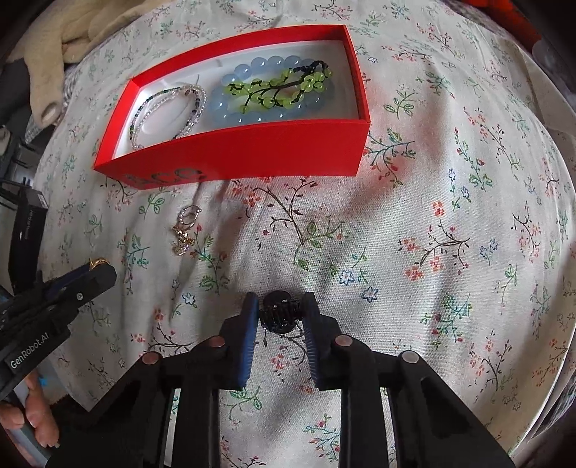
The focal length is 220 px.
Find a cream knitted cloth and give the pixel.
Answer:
(47, 47)

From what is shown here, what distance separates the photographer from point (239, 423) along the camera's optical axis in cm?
11.0

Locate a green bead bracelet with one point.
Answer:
(284, 85)

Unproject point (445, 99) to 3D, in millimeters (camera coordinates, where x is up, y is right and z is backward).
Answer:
(123, 140, -119)

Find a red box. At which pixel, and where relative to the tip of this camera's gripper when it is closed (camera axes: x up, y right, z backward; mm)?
(244, 153), offset (85, -21, 18)

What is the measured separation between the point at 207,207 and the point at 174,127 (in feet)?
0.209

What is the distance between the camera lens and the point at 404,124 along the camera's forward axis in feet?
0.426

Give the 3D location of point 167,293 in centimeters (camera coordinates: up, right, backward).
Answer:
(-3.7, -8.5, -14.7)

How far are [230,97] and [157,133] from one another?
6.4 centimetres

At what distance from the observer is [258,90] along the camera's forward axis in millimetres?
104

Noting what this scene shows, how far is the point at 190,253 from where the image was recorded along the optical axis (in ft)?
0.487

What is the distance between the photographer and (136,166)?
0.119 meters

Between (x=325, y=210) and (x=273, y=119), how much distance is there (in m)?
0.061

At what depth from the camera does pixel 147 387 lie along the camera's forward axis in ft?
0.168

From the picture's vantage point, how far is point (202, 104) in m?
0.114

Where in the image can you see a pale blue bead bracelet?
(266, 69)

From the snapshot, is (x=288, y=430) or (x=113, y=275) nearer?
(x=288, y=430)

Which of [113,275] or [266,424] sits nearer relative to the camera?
[266,424]

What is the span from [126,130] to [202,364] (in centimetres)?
17.7

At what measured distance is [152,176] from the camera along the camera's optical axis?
138mm

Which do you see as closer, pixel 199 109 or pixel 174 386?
pixel 174 386
